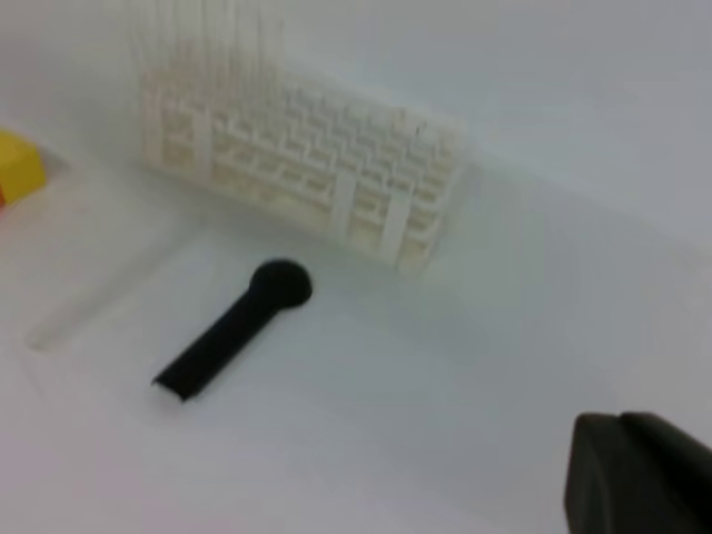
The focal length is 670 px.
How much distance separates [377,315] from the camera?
449 millimetres

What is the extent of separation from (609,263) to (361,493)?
0.905ft

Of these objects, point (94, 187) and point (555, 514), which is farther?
point (94, 187)

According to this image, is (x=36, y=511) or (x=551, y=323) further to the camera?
(x=551, y=323)

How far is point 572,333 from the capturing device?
46.7 cm

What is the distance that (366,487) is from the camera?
0.371 m

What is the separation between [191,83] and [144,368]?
206 mm

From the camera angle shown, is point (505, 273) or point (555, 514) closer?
point (555, 514)

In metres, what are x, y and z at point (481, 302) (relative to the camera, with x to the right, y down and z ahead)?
(0.096, 0.011, 0.472)

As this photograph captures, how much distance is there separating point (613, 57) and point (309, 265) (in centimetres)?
26.7

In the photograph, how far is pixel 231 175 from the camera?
0.494 m

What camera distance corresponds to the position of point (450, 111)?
59.1 cm

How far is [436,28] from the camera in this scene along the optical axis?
0.561 meters

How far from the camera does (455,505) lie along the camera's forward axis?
14.70 inches

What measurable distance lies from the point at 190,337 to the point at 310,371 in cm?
7.6

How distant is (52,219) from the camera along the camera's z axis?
1.508 ft

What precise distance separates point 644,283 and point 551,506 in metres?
0.209

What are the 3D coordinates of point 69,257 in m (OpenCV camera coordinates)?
(-0.177, -0.019, 0.440)

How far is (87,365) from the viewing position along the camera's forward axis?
391mm

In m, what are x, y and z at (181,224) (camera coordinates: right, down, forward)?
(-0.114, -0.044, 0.476)

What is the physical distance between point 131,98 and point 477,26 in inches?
11.22
